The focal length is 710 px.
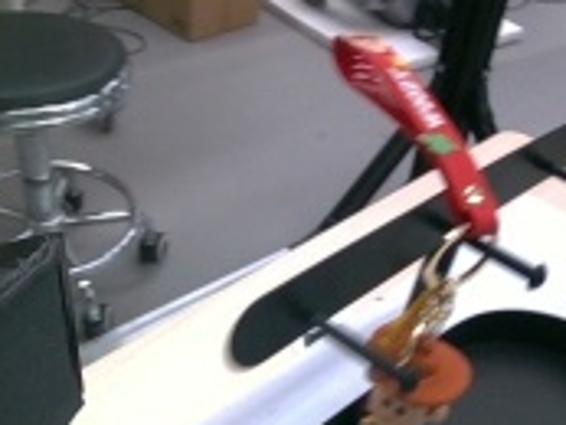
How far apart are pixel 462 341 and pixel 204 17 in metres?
1.843

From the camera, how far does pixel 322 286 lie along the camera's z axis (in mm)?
207

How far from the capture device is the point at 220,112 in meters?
1.841

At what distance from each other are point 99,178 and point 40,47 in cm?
35.2

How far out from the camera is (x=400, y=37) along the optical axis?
223.4 cm

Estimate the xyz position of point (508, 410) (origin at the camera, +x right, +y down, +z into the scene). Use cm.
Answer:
(13.2, 11.6, 40.2)

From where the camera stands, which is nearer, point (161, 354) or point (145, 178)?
point (161, 354)

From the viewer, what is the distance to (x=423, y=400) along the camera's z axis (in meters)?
0.256

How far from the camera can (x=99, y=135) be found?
170.8cm

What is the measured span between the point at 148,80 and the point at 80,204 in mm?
628

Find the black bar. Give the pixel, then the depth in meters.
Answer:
(420, 246), 0.234 meters

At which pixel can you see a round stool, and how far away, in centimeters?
[14,67], 102.7 centimeters

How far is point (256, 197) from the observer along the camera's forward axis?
1.579 metres

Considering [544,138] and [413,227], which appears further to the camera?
[544,138]

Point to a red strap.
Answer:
(413,112)

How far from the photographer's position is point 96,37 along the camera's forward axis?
111.9 cm

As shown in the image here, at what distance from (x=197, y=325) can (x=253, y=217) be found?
1067 millimetres

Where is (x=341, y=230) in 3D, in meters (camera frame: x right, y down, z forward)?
(0.047, 0.014, 0.556)

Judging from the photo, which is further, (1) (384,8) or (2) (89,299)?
(1) (384,8)

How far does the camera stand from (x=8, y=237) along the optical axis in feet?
4.433
